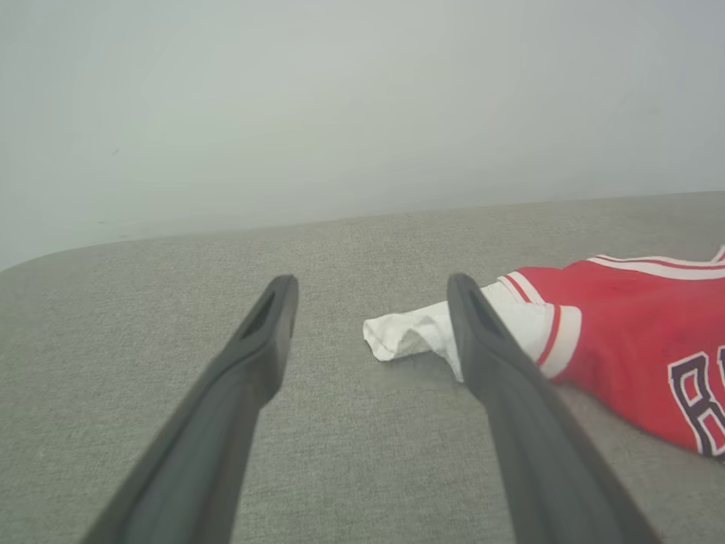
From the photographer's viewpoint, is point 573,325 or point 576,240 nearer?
point 573,325

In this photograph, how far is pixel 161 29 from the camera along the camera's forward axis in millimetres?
466

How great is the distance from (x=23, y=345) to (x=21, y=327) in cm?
2.7

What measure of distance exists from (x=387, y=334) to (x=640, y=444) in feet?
0.513

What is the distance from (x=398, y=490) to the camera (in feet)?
0.622

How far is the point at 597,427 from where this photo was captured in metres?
0.205

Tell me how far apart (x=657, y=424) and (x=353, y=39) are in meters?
0.519

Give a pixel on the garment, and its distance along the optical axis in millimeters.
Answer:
(706,341), 209 millimeters

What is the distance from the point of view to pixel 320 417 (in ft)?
0.733

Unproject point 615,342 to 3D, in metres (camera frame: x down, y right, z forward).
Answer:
(0.042, 0.148, 0.212)

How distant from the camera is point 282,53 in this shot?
0.493 meters

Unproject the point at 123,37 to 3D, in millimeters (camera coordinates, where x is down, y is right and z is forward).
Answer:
(-291, -297, 467)

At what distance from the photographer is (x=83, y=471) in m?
0.208

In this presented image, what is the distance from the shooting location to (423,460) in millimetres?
200

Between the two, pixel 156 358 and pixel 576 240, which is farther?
pixel 576 240

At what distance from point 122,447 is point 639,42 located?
0.769 m

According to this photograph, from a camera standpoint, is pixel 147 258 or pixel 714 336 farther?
pixel 147 258

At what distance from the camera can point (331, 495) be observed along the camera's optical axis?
19.0 centimetres
